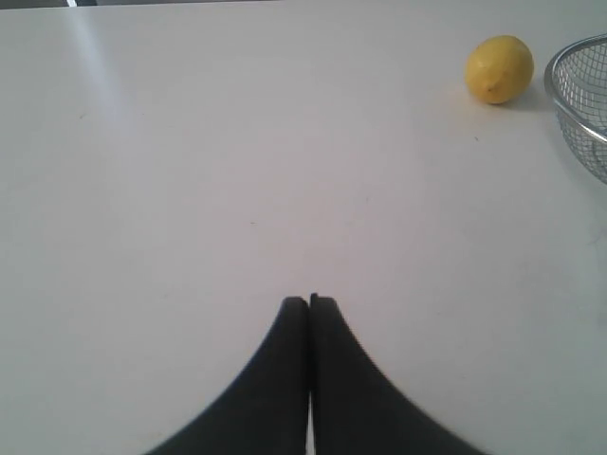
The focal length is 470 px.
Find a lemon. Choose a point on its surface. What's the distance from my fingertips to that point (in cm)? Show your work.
Where the fingertips would meet: at (308, 330), depth: about 12.0 cm
Lemon: at (500, 68), depth: about 37.0 cm
Ahead = object depth - fingertip depth = 37.0 - 12.0 = 25.0 cm
Right of the fingertips: about 15.4 cm
Down from the fingertips: about -14.0 cm
Straight-line distance = sqrt(ahead^2 + right^2 + down^2) = sqrt(25.0^2 + 15.4^2 + (-14.0)^2) = 32.5 cm
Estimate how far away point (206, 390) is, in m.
0.229
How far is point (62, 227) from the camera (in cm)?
31.9
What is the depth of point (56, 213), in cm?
32.9
